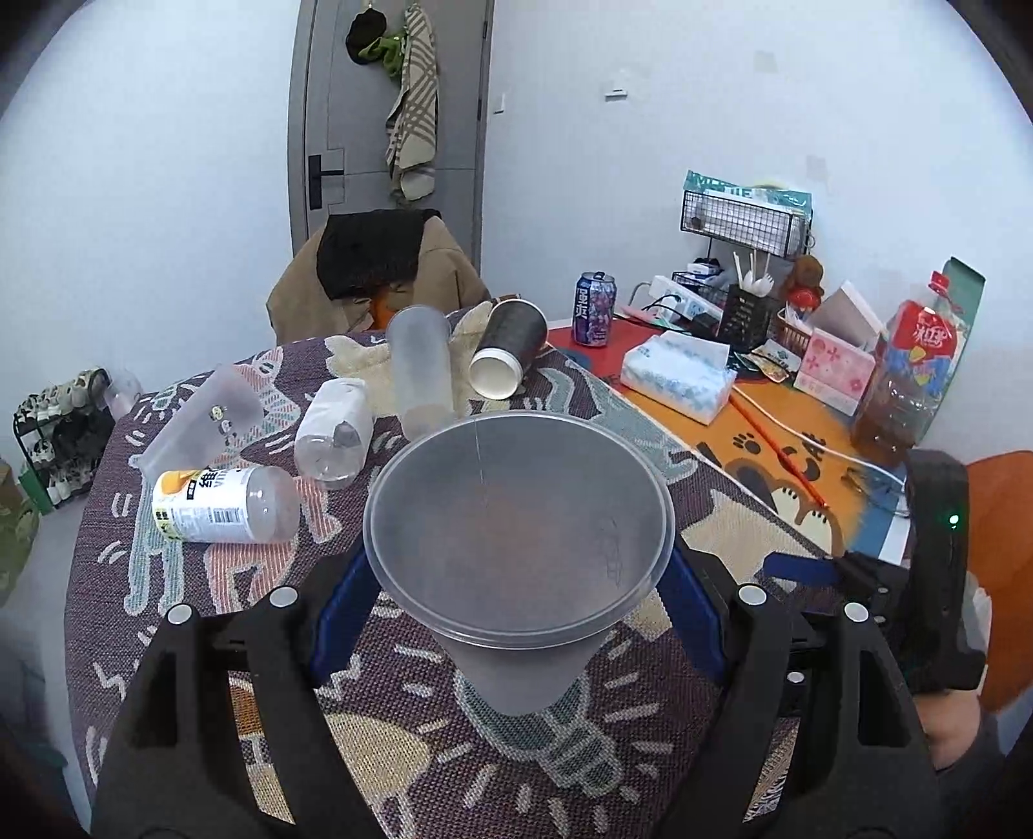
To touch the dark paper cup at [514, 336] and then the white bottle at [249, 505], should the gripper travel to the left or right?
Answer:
left
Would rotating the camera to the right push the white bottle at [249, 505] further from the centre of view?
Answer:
yes
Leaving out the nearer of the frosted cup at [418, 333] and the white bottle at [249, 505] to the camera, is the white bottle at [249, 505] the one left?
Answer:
no
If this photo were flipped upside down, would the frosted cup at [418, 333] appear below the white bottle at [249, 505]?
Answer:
yes
